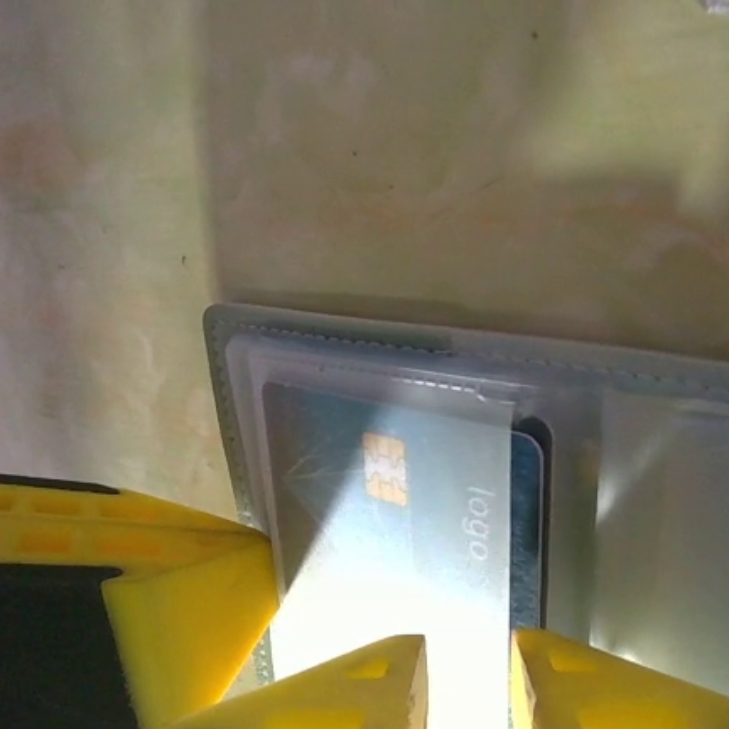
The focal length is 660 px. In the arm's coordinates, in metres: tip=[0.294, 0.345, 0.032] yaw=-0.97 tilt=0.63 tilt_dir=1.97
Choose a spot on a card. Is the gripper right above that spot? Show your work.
Card: pixel (419, 507)
Where the gripper would land: (515, 619)
Offset right in the picture ≈ -0.018 m
Offset up in the picture ≈ 0.015 m
Picture right, in the arm's axes = (cos(yaw), sin(yaw)) = (cos(-0.97), sin(-0.97)) = (0.565, -0.825)
Picture up, in the arm's axes = (-sin(yaw), cos(yaw)) = (0.825, 0.565)
Move = offset right * picture right + offset up * picture up = -0.018 * (0.565, -0.825) + 0.015 * (0.825, 0.565) = (0.002, 0.023) m
New position = tip + move = (0.294, 0.345) + (0.002, 0.023) = (0.296, 0.368) m
Distance to move = sqrt(0.002^2 + 0.023^2) = 0.023 m
Lined up (within 0.02 m)? 0.023 >= 0.02, so no
